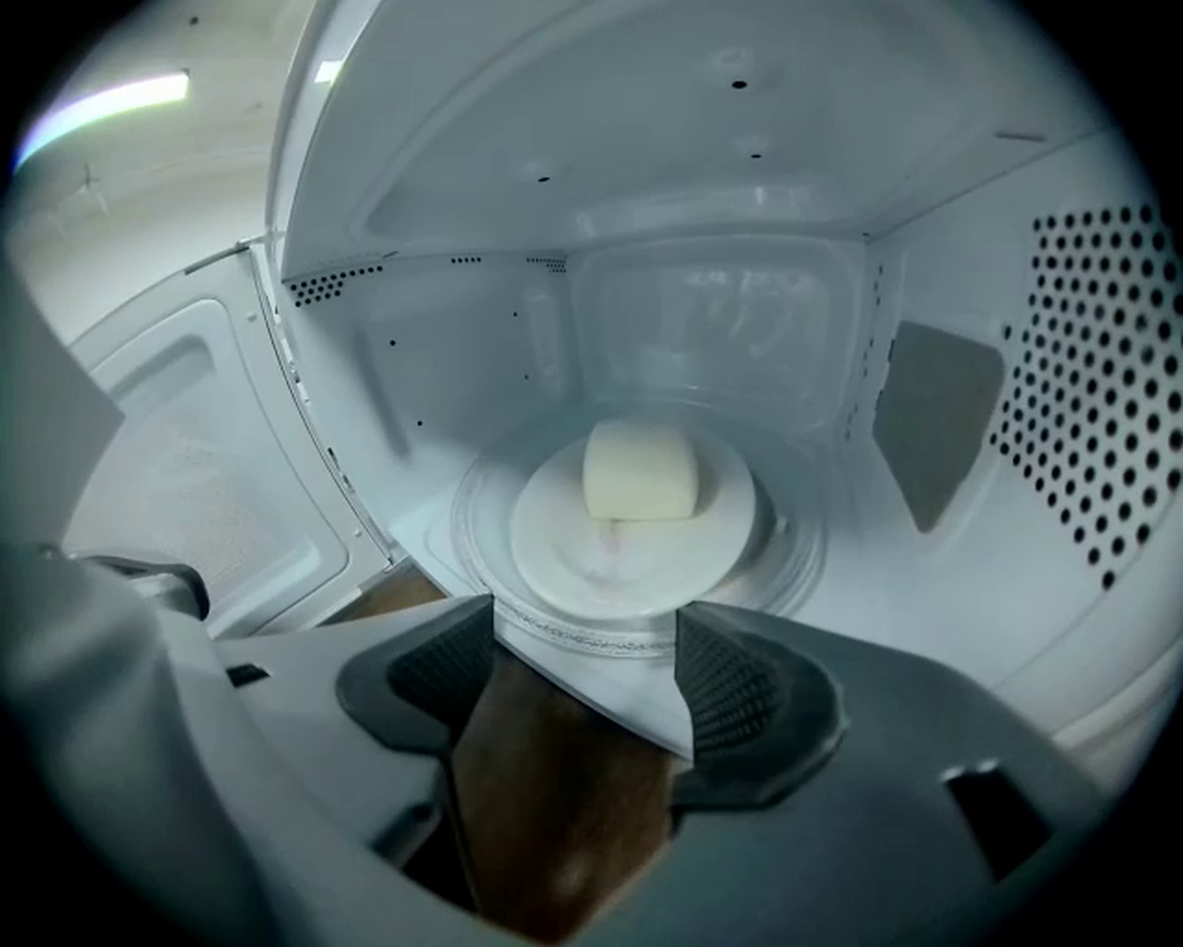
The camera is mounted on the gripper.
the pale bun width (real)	2.3 inches.
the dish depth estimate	5.8 inches.
